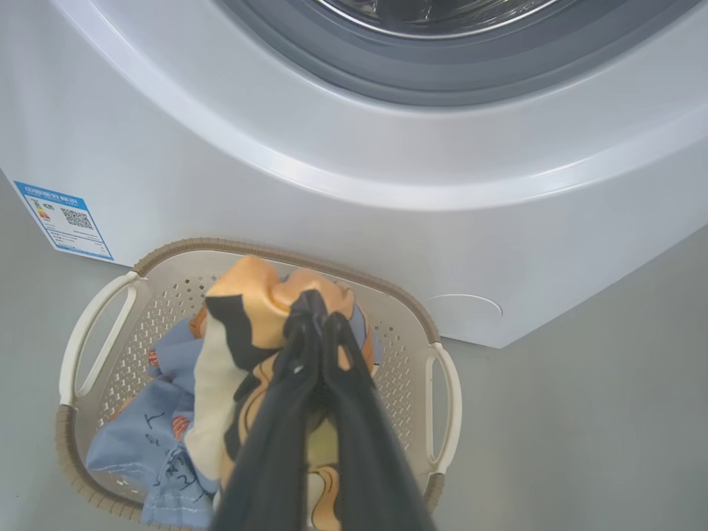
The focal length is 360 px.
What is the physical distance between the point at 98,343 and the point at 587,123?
0.39 metres

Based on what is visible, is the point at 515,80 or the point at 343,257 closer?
the point at 515,80

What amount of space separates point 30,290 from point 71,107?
0.844 ft

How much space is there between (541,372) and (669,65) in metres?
0.42

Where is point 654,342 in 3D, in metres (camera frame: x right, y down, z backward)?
(0.508, 0.131, -0.642)

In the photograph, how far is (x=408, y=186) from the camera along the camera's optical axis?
302 mm

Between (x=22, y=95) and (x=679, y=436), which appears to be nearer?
(x=22, y=95)

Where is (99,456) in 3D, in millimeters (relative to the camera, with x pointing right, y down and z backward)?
(-172, 130, -235)

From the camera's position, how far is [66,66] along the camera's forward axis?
0.21m

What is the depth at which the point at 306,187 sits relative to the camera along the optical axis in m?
0.29

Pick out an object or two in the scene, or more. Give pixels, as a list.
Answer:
- tan cartoon-face cloth [243,310]

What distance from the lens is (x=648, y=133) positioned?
249 mm

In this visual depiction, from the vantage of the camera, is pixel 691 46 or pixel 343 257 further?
pixel 343 257

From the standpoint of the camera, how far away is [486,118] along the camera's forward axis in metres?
0.26

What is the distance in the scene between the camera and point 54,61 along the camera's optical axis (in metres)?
0.21

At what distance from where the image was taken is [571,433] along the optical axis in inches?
19.53

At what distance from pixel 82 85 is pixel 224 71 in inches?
3.72

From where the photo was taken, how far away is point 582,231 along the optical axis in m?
0.32
